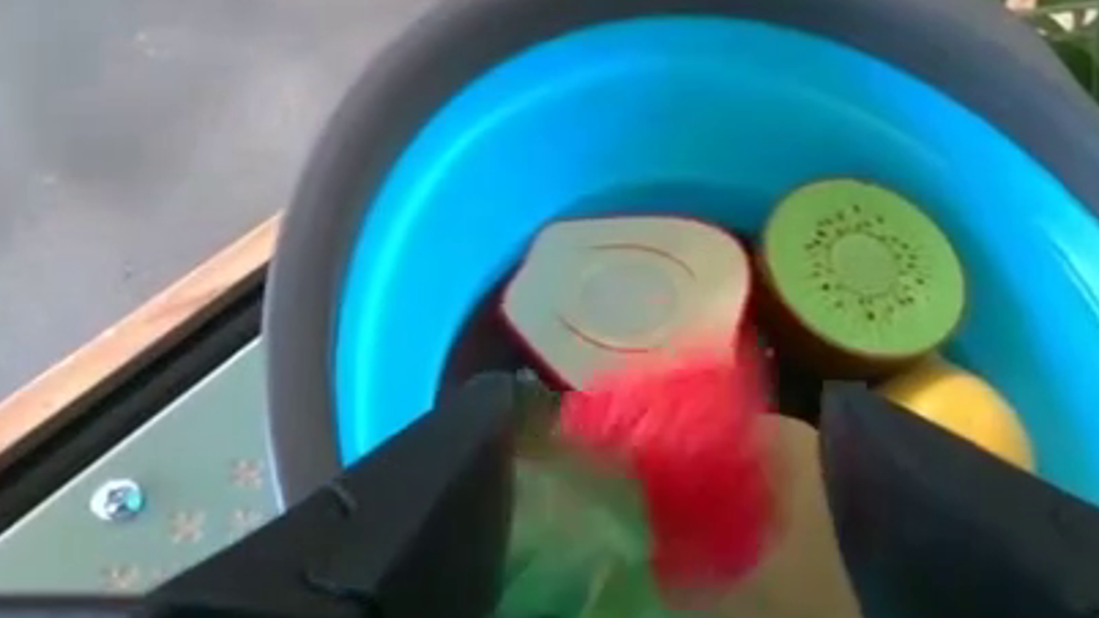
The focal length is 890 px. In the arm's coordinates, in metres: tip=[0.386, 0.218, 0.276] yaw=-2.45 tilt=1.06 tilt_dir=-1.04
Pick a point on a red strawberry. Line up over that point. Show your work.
Red strawberry: at (668, 460)
Where the gripper would land: (577, 566)
Error right in the image ≈ 0.013 m
Error up in the image ≈ 0.017 m
Image right, in the arm's axes = (cos(yaw), sin(yaw)) = (cos(-2.45), sin(-2.45)) = (-0.770, -0.638)
Image up, in the arm's axes = (-sin(yaw), cos(yaw)) = (0.638, -0.770)
Move = error right * image right + error up * image up = 0.013 * (-0.770, -0.638) + 0.017 * (0.638, -0.770) = (0.001, -0.021) m
Target = tip + move = (0.386, 0.218) + (0.001, -0.021) = (0.387, 0.197) m
Length of the move = sqrt(0.001^2 + (-0.021)^2) = 0.021 m
Lined up before moving (within 0.02 m)? 0.021 >= 0.02, so no
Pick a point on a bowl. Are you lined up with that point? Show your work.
Bowl: at (1075, 299)
Where the gripper would land: (577, 566)
Error right in the image ≈ 0.120 m
Error up in the image ≈ 0.075 m
Image right, in the arm's axes = (cos(yaw), sin(yaw)) = (cos(-2.45), sin(-2.45)) = (-0.770, -0.638)
Image up, in the arm's axes = (-sin(yaw), cos(yaw)) = (0.638, -0.770)
Move = error right * image right + error up * image up = 0.120 * (-0.770, -0.638) + 0.075 * (0.638, -0.770) = (-0.045, -0.134) m
Target = tip + move = (0.386, 0.218) + (-0.045, -0.134) = (0.341, 0.084) m
Length of the move = sqrt((-0.045)^2 + (-0.134)^2) = 0.141 m
Lined up (within 0.02 m)? 0.141 >= 0.02, so no
